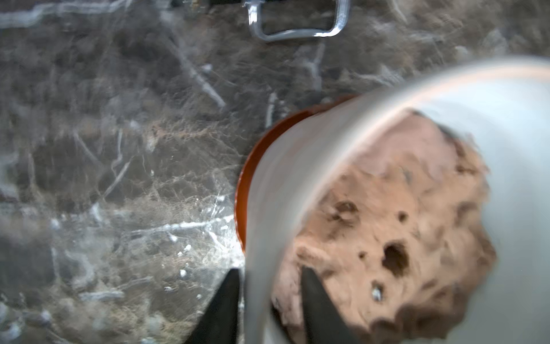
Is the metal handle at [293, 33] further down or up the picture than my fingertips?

up

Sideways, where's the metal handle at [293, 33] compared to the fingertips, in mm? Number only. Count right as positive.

26

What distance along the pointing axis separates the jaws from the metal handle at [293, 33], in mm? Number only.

194

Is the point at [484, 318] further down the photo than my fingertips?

yes

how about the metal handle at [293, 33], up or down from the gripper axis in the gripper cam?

up

